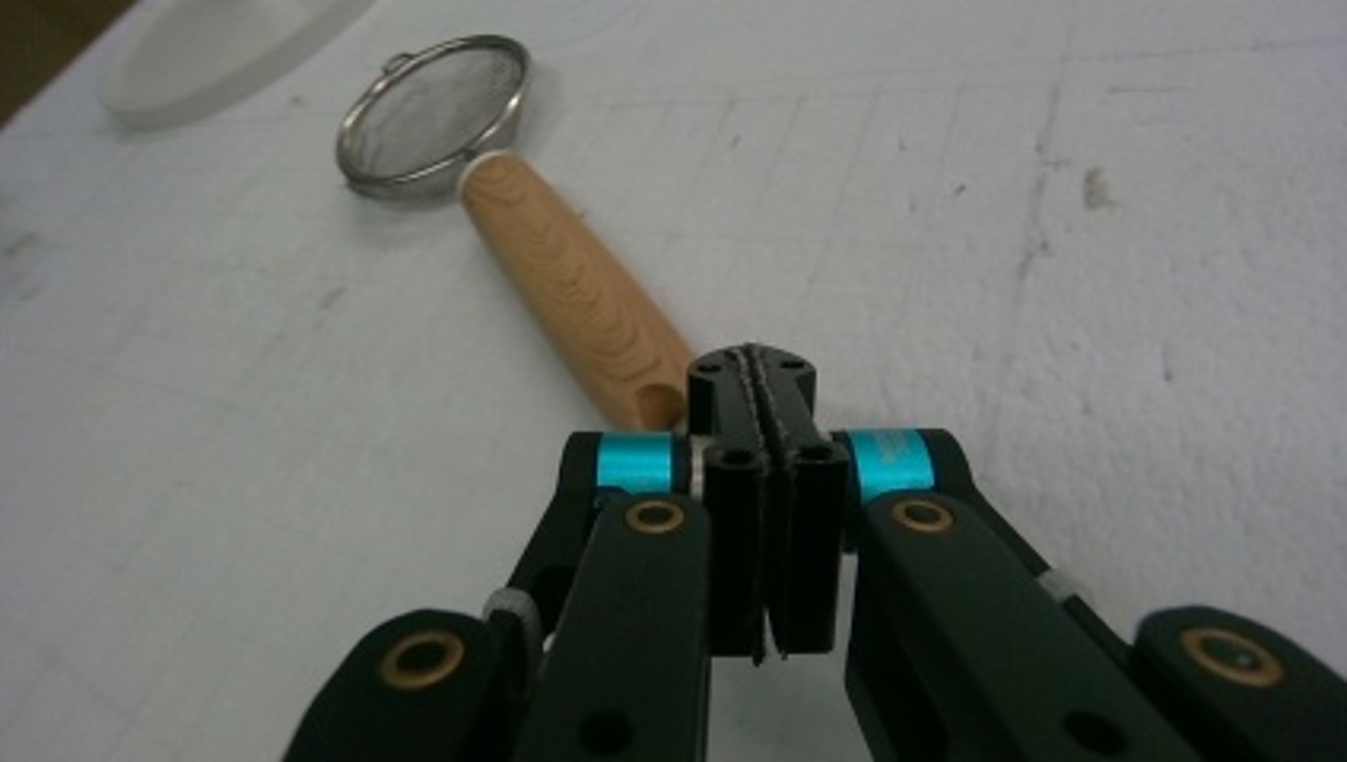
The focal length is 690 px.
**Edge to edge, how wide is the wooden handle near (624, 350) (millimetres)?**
21 millimetres

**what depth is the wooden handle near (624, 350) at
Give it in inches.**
5.3 inches

